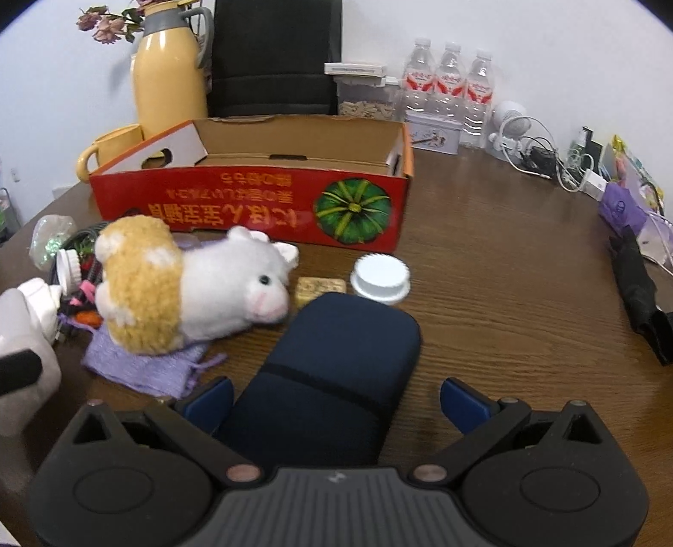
Is the spot at (202, 229) less than 60 cm from the camera? Write 1 for yes and 0 for no.
1
Find out if the spot at (406, 384) is farther than 34 cm from the camera
Write 1 for yes and 0 for no.
0
What's the z-distance of the spot at (245, 124) from the camera?
42.8 cm or so.
Please tell me the depth of the spot at (431, 346) as seen from the camera.
The depth is 19.2 cm.
What's the depth of the spot at (82, 184) in this frame?
44.8 cm or so.
How far does the camera sit from the spot at (551, 298)?
About 23.4 cm from the camera.
What distance separates the spot at (138, 135) from the camera?
Around 44.9 cm.
From the spot at (138, 135), how far is the spot at (202, 229)?
That's roughly 35.1 cm.
